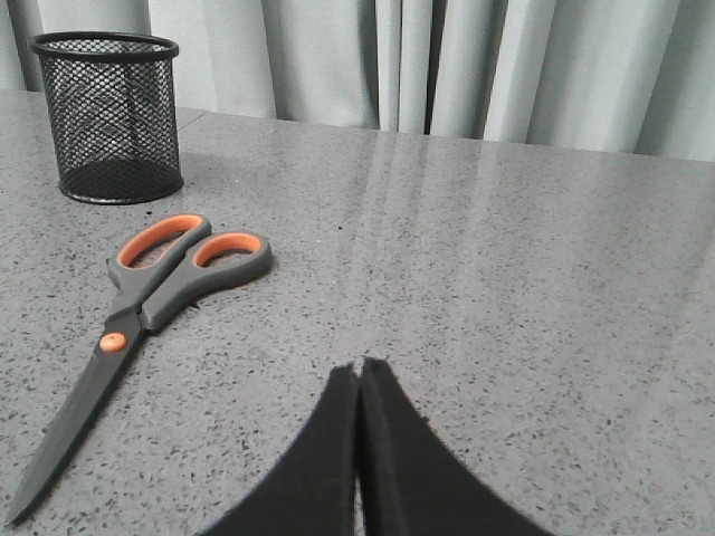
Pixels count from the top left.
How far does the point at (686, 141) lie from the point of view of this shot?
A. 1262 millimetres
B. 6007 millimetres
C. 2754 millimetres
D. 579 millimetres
D. 579 millimetres
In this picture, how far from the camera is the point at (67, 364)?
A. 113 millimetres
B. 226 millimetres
B. 226 millimetres
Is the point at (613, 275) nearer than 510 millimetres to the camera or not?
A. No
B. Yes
B. Yes
